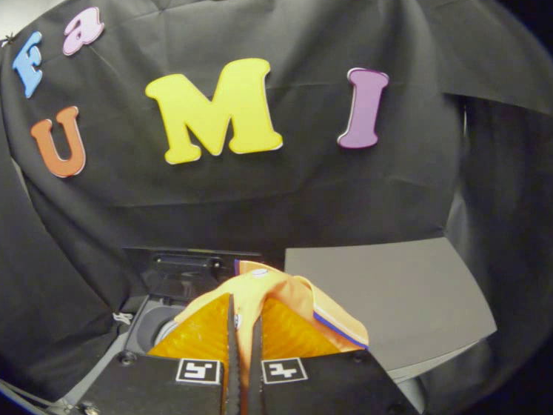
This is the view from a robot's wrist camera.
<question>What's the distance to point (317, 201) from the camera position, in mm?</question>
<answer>Somewhere near 813 mm.</answer>
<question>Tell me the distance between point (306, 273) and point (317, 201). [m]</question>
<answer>About 0.427 m, straight-line.</answer>
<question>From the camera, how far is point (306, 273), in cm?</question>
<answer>Close to 42.8 cm.</answer>
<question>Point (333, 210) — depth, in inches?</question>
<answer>33.0 in, roughly.</answer>
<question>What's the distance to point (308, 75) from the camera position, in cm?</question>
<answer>It's about 54.9 cm away.</answer>
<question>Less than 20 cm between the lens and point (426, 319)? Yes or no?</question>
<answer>no</answer>
